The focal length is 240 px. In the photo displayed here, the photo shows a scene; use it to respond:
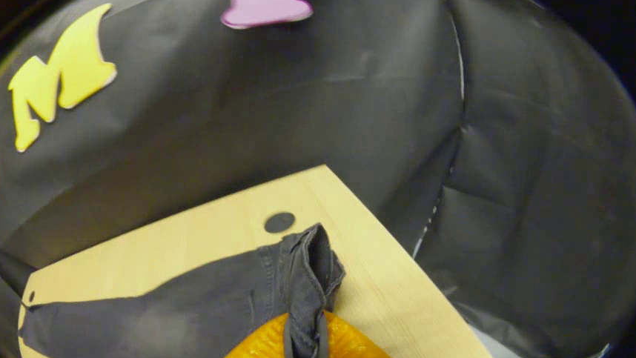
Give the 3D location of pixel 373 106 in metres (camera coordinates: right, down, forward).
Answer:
(0.127, -0.194, 0.516)

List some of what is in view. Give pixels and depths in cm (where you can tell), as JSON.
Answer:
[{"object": "jeans", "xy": [161, 323], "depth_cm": 17.7}, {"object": "waist", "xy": [312, 260]}]

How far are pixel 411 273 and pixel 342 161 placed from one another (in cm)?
36.4

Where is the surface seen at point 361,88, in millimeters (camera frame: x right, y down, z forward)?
(97, -233, 492)

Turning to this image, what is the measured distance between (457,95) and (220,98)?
0.578m

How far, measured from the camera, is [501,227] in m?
0.568

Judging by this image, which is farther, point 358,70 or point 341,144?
point 341,144

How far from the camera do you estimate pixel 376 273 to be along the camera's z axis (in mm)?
259

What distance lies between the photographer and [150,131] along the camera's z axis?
0.367m

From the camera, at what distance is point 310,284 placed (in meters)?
0.123

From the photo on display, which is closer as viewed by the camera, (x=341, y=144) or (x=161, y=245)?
(x=161, y=245)

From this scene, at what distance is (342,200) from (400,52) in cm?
41.6

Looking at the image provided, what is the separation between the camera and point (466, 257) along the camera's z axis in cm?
69.8

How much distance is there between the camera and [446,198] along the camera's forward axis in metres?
0.707

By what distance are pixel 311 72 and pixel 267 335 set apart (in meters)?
0.489

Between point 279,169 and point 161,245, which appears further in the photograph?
point 279,169

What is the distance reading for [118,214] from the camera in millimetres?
414

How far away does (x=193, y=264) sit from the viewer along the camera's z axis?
0.319m
